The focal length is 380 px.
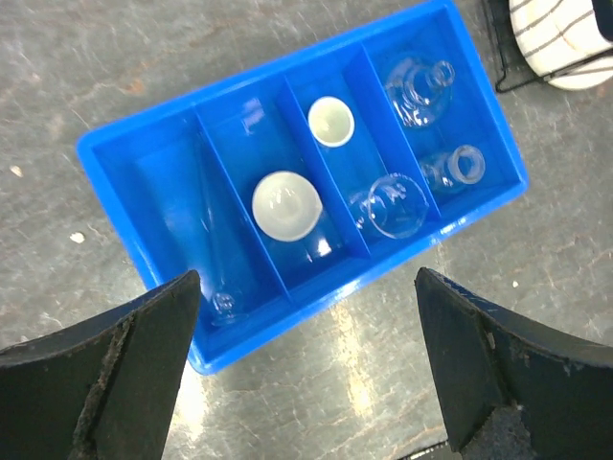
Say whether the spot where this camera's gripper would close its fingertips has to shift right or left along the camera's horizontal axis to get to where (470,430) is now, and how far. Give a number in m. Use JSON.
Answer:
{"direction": "right", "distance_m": 0.044}

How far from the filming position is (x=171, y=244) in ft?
1.16

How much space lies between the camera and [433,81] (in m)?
0.34

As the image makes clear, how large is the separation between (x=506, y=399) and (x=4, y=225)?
394mm

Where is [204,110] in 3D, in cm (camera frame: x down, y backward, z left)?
(-9.9, -30.5, 8.7)

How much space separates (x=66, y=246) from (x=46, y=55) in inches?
6.79

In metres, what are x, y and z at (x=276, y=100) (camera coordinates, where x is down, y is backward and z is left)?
(-0.129, -0.368, 0.035)

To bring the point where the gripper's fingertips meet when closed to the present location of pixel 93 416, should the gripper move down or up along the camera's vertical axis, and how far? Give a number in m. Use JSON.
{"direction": "down", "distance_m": 0.020}

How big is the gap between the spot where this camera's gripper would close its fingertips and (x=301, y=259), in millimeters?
233

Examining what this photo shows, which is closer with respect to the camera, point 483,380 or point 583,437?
point 583,437

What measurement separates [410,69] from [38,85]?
33.7 cm

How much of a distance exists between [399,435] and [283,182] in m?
0.30

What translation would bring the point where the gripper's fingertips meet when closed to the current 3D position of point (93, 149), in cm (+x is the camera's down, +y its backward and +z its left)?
(-7.8, -11.8, 15.5)

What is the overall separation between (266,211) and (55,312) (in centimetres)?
20.9

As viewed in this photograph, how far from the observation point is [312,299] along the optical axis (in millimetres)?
307

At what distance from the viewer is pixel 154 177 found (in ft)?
1.15

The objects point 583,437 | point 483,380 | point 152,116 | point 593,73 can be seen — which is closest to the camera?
point 583,437

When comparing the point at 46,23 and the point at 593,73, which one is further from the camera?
the point at 593,73

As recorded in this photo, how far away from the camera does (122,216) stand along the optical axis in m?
0.27

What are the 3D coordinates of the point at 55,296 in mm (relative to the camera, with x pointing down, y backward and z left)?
(58, -331, 229)

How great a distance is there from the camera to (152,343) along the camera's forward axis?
105 mm

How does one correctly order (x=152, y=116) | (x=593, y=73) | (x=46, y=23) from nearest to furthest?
(x=152, y=116) → (x=46, y=23) → (x=593, y=73)

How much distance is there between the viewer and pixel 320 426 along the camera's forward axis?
0.39 m

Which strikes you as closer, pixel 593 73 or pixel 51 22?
pixel 51 22

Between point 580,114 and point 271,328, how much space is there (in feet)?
1.60

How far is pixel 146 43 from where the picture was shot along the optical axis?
35.4 cm

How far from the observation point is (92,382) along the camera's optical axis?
0.250 ft
